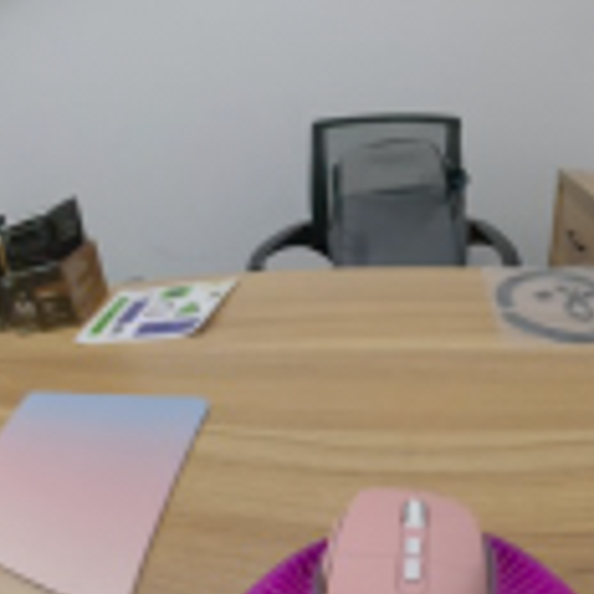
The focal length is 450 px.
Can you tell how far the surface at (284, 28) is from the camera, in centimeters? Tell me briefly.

Approximately 144 cm.

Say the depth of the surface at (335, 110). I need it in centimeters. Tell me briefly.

Its depth is about 154 cm.

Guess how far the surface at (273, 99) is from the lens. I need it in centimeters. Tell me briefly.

Depth: 157 cm.

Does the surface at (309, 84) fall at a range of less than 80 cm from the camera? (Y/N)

N

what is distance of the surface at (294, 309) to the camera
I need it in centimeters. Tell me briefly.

52 cm.

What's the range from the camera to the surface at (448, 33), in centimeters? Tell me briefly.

132 cm from the camera.

